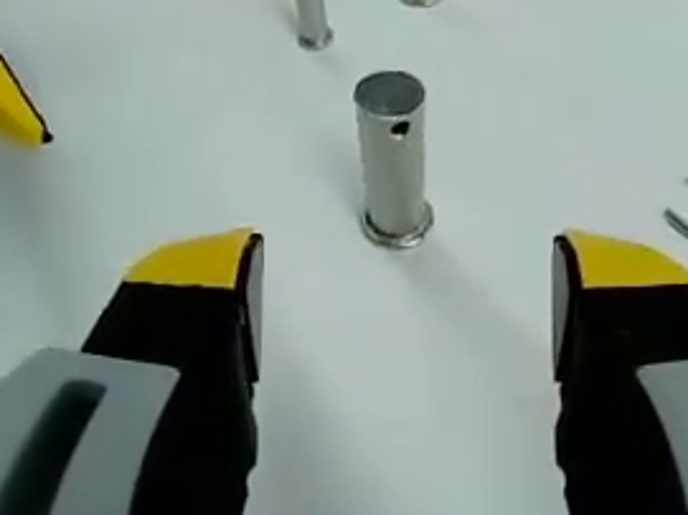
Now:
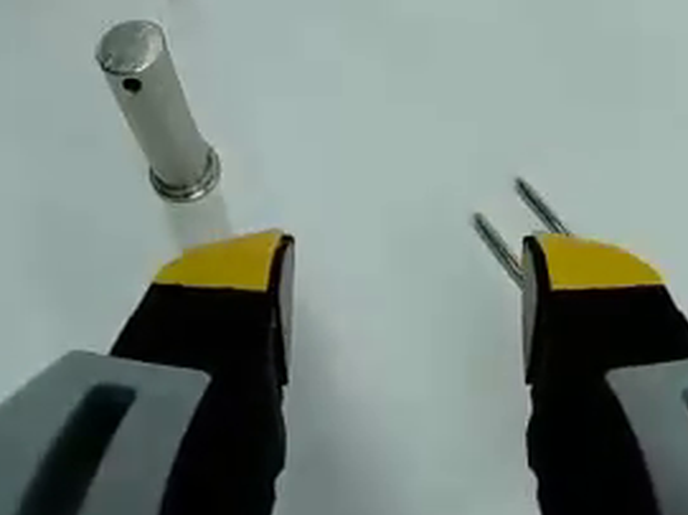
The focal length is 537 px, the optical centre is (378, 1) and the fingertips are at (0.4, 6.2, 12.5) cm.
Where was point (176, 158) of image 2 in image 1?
[404, 206]
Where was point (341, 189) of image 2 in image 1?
[517, 224]
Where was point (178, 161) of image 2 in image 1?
[405, 209]
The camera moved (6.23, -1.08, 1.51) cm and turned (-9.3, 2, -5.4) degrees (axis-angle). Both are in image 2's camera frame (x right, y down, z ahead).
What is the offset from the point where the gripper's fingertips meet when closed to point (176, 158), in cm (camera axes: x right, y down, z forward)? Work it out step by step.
Match in image 1: (404, 206)
Lens distortion: too large to triangulate
Depth by eye ≈ 15.5 cm
Right of the camera ≈ -6.3 cm
Down from the camera ≈ 5.0 cm
Offset = (right, down, depth) - fingertips = (-6.3, 5.0, 15.5) - (0.4, 6.2, 12.5) = (-6.7, -1.2, 3.0) cm
Between the fingers? no
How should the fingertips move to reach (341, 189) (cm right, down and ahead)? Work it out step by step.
Match in image 1: (517, 224)
Lens distortion: too large to triangulate
Depth by eye ≈ 17.9 cm
Right of the camera ≈ -1.3 cm
Down from the camera ≈ 6.6 cm
Offset = (right, down, depth) - fingertips = (-1.3, 6.6, 17.9) - (0.4, 6.2, 12.5) = (-1.7, 0.4, 5.4) cm
Between the fingers? no
